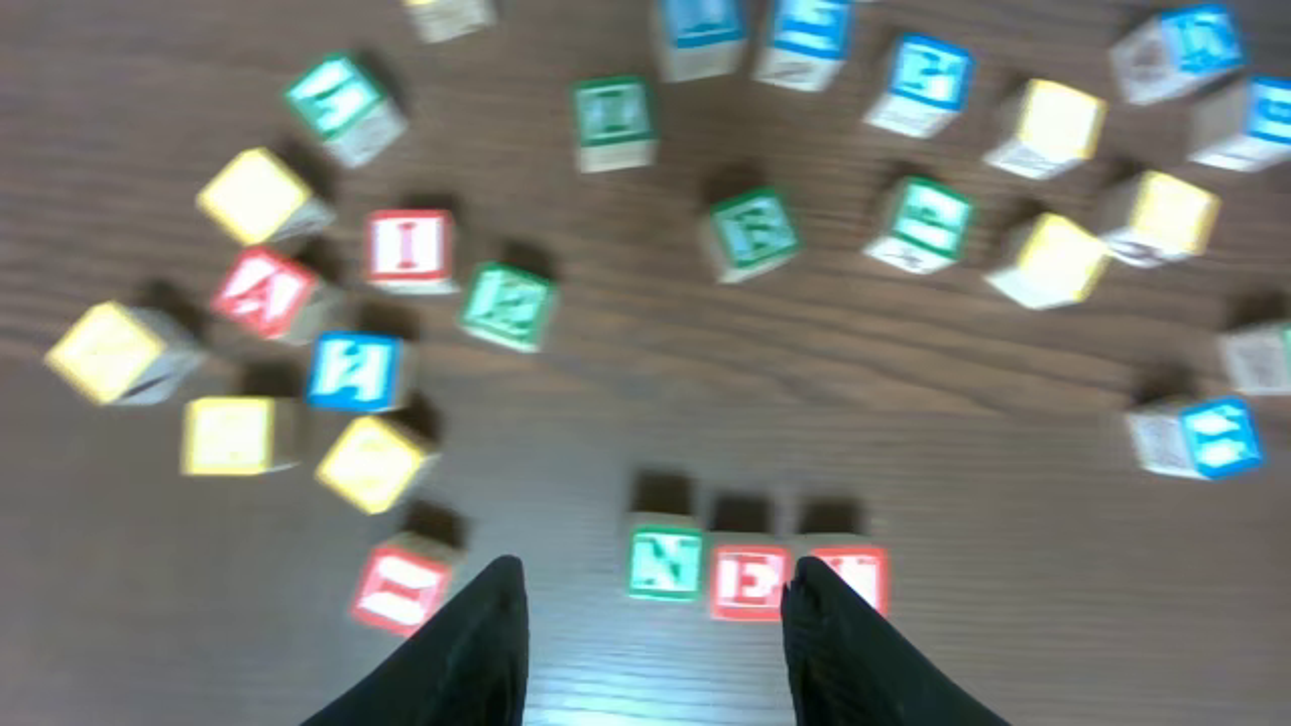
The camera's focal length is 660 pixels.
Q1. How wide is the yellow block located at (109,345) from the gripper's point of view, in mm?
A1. 33 mm, roughly.

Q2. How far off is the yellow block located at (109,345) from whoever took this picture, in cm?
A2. About 25.6 cm.

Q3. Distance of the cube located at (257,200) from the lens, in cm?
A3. That's 26.5 cm.

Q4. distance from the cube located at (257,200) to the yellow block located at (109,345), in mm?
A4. It comes to 81 mm.

